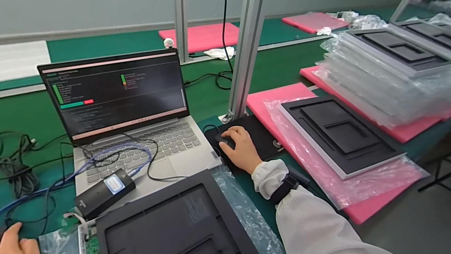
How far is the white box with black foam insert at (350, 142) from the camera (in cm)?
60.6
